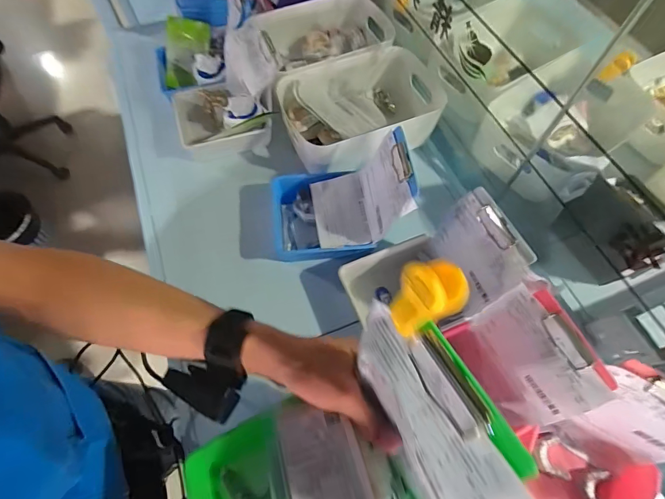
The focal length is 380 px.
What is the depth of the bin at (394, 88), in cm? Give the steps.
Endpoints: (289, 136), (441, 82)
Actual size ≈ 31.9 cm
Size in pixels = √((441 − 289)² + (136 − 82)²) = 161 px
Depth = focal length × actual size ÷ size in pixels = 380 × 31.9 ÷ 161 = 75.3 cm
